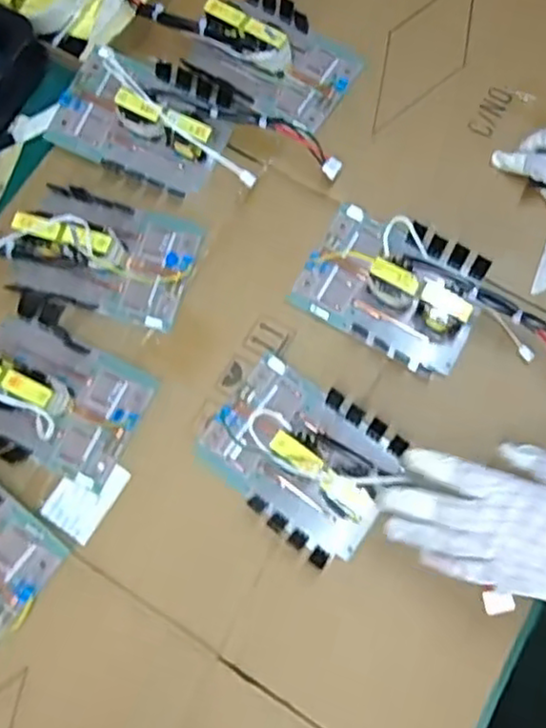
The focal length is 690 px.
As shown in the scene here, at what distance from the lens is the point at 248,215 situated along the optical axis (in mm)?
672

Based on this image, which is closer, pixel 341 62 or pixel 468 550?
pixel 468 550

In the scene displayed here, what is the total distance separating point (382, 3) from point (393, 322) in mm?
387

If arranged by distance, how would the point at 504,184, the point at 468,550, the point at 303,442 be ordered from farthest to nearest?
the point at 504,184 > the point at 303,442 > the point at 468,550

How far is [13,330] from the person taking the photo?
677 mm

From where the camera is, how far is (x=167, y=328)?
0.663 m

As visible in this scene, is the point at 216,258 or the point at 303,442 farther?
the point at 216,258

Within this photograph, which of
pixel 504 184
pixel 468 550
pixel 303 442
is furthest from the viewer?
pixel 504 184

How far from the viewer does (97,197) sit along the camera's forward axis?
26.59 inches

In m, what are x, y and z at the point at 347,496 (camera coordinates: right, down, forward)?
(0.060, 0.103, 0.555)

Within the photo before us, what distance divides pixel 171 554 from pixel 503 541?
294 millimetres

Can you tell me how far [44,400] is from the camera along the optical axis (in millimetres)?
609

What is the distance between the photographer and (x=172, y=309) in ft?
2.175

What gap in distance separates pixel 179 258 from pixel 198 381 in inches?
4.75

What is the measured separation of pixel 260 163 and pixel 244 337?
183mm

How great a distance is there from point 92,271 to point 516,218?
1.360 feet

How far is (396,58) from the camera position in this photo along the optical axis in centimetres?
69.4

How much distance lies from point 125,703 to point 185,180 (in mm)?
461

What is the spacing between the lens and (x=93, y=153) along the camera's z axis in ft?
2.273

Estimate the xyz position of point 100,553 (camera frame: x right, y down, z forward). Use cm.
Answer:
(-14.6, 15.9, 63.1)

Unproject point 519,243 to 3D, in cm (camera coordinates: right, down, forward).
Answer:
(24.3, -11.9, 64.8)

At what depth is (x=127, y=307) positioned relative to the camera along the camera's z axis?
0.666 meters
